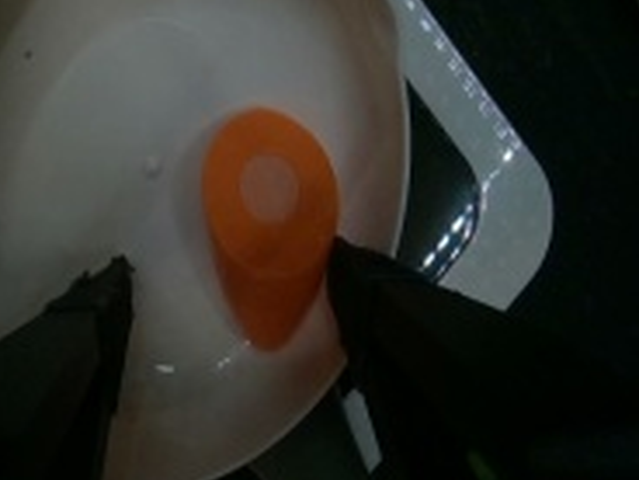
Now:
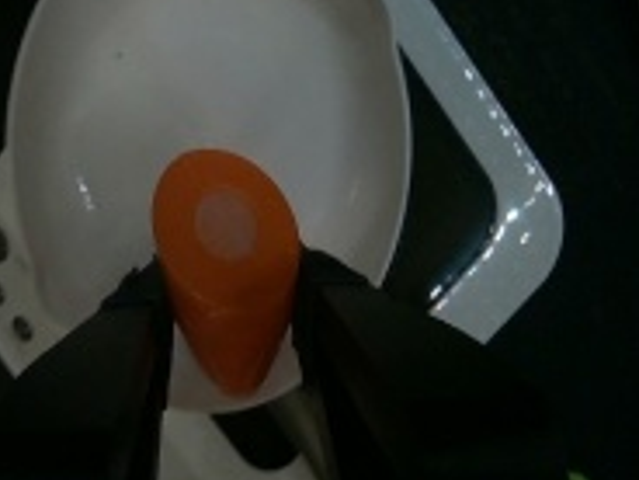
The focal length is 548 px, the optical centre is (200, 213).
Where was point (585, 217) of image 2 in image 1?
[572, 197]
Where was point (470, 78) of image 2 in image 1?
[443, 51]
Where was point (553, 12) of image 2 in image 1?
out of view
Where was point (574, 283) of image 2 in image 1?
[563, 271]
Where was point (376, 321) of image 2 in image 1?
on the gripper
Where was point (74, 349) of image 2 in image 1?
on the gripper
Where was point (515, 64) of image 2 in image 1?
[490, 31]
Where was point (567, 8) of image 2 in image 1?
out of view
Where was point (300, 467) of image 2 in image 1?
out of view
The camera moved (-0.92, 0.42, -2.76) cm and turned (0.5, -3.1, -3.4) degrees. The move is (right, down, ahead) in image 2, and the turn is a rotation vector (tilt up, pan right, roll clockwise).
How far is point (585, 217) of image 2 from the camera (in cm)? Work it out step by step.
In image 1: (572, 197)
Lens distortion: small
Without the rotation = (572, 197) rotated by (-0.5, 3.1, 3.4) degrees = (617, 225)
Shift in x = 617 − 585 = 32 px
Pixels from centre = 617 − 200 = 417 px
Depth = (focal length × move right − pixels from centre × move ahead) / shift = (548 × (-0.92) − 417 × (-2.76)) / 32 = (-504.16 − (-1150.92)) / 32 = 646.76 / 32 = 20.2 cm
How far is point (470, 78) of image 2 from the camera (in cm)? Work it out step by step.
In image 1: (443, 51)
Lens distortion: small, but non-square pixels can throw off triangulation
Estimated depth ≈ 18.5 cm
